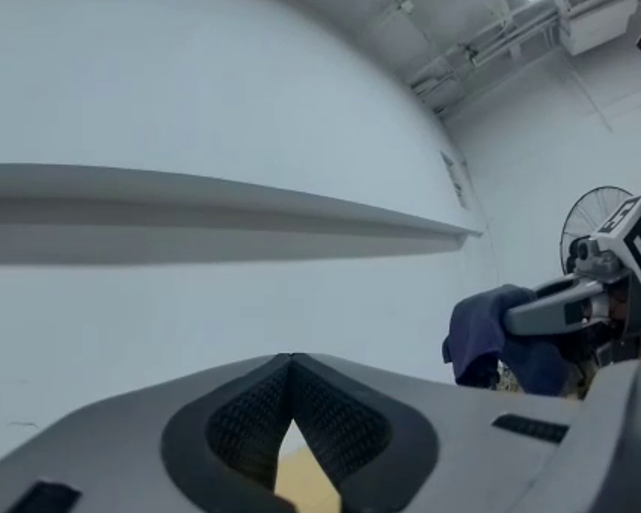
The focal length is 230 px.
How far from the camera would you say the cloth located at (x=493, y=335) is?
19.3 centimetres
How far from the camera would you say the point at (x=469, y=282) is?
205.7 centimetres
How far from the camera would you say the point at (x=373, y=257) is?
99.7 centimetres
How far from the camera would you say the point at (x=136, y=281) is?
39.4 centimetres
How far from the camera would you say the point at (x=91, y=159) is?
25.4 centimetres
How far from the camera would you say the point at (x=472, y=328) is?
21.5 centimetres
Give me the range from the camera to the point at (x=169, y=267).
45.0 centimetres
